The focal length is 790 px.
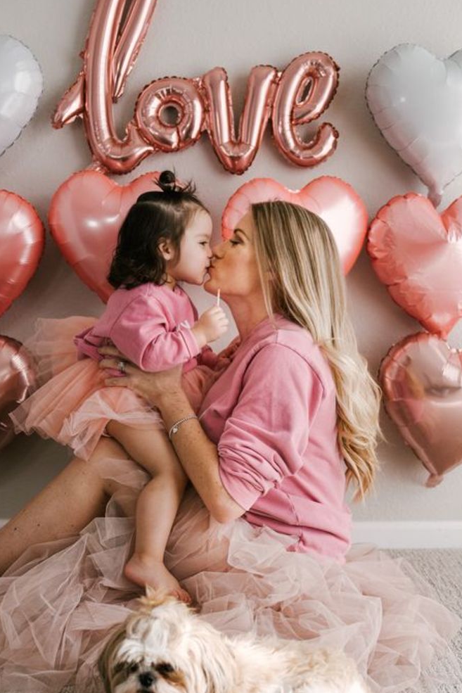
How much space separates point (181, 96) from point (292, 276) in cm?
72

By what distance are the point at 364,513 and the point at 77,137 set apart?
1.39 meters

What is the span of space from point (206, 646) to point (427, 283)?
129 centimetres

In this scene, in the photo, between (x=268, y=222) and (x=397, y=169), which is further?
(x=397, y=169)

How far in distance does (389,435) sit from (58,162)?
1.25 meters

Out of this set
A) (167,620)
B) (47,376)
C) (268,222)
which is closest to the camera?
(167,620)

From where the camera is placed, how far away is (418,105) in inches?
80.8

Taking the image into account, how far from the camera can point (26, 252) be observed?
2.09 metres

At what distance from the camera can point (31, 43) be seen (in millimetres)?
2173

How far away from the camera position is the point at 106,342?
187 cm

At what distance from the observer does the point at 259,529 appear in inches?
66.9

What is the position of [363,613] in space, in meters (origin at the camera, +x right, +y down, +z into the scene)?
(0.26, 0.53, 1.59)

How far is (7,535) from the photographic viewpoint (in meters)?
1.76

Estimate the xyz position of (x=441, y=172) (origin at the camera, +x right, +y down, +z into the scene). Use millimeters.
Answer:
(568, -467, 2125)

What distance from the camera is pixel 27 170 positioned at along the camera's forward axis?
222 cm

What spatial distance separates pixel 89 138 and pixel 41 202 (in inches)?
9.5

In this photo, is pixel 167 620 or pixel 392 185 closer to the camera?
pixel 167 620

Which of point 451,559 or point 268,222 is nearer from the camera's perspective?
point 268,222

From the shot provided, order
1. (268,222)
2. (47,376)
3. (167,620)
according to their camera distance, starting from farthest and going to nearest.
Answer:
(47,376) → (268,222) → (167,620)

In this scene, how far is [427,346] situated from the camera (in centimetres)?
218

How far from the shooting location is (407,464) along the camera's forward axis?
239 cm

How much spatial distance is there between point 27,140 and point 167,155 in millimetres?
396

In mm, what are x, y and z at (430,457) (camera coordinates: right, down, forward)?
(561, 313, 2240)
